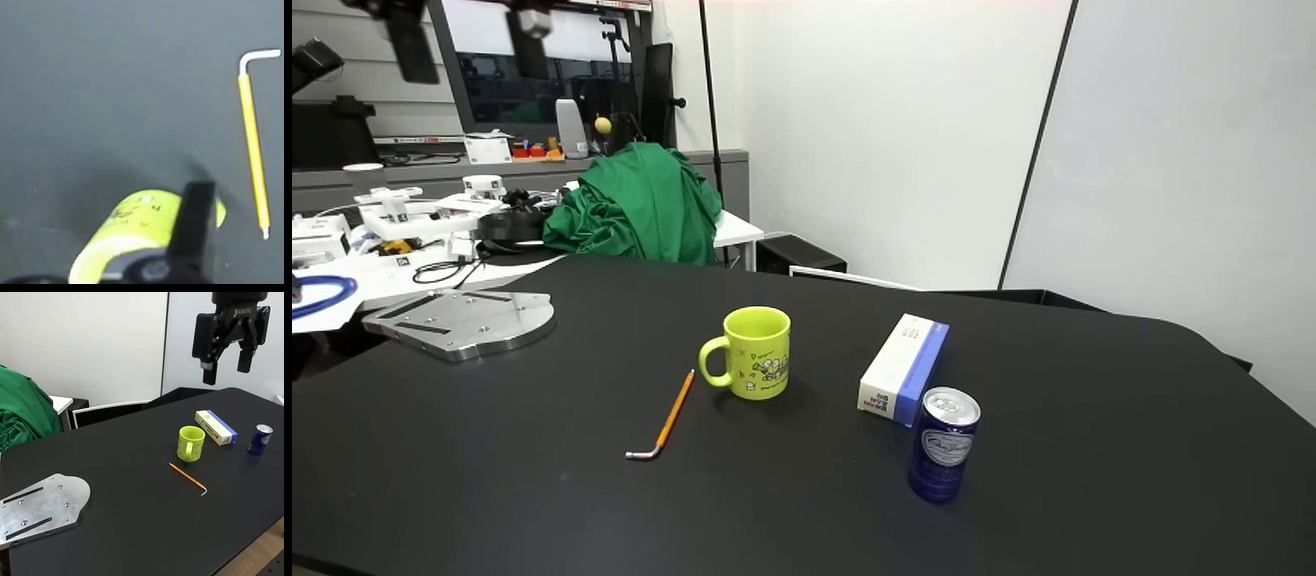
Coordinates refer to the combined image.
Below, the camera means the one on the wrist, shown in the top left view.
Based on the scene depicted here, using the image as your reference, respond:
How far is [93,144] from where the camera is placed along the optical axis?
0.570 meters

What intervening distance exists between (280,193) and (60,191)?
18.7cm

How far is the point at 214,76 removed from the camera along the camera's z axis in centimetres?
53.0

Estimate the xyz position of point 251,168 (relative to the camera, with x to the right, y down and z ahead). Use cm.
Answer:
(9.0, 2.2, 54.4)

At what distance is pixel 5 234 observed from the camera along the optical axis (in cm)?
61.3

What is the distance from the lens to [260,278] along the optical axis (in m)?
0.573

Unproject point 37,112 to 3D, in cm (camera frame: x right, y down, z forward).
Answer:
(-8.2, -2.4, 57.3)

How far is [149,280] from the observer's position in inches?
4.50

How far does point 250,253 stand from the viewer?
22.36 inches

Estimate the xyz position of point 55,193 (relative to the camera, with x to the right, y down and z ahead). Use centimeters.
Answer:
(-7.0, 4.4, 59.1)

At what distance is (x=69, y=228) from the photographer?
59.8 cm

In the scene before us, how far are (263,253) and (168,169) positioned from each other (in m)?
0.110

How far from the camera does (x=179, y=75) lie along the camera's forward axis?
53.6cm

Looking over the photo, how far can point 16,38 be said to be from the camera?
559 millimetres
